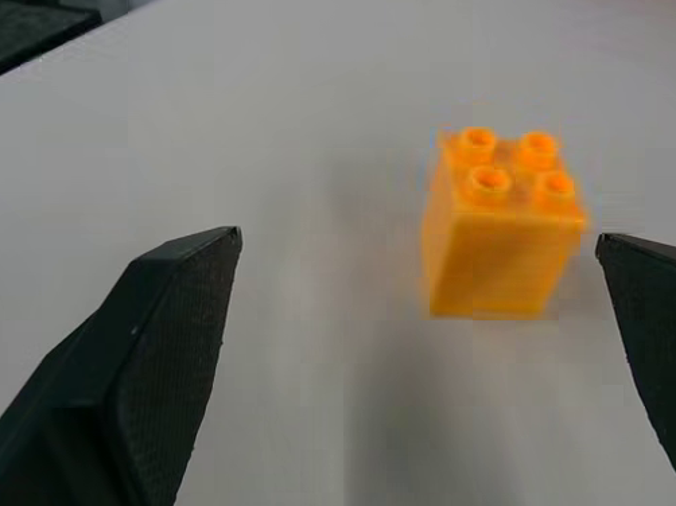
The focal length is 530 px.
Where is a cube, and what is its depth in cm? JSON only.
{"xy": [500, 221], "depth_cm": 12.5}
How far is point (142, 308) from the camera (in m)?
0.07
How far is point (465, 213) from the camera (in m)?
0.13
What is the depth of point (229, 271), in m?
0.10
